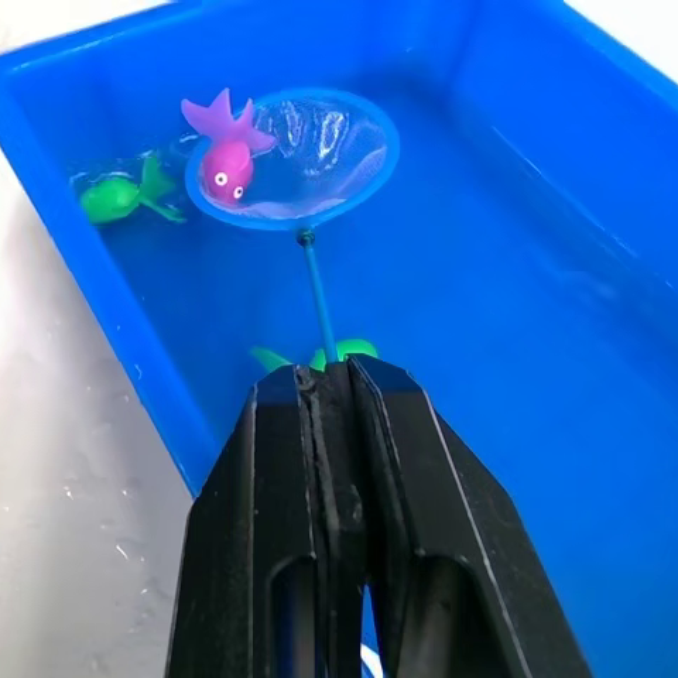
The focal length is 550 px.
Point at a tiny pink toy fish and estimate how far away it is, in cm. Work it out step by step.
Location: (228, 165)
Edge pixels: (219, 94), (246, 186)
Apparent size = sqrt((246 - 219)**2 + (186 - 94)**2) = 96 px
Real size ~ 3.5 cm
Distance from the camera = focal length * real size / apparent size = 550 * 3.5 / 96 = 20.1 cm
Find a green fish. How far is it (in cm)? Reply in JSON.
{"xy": [115, 197], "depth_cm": 21.8}
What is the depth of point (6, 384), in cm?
21.0
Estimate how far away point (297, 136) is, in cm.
19.1
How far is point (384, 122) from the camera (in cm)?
18.4
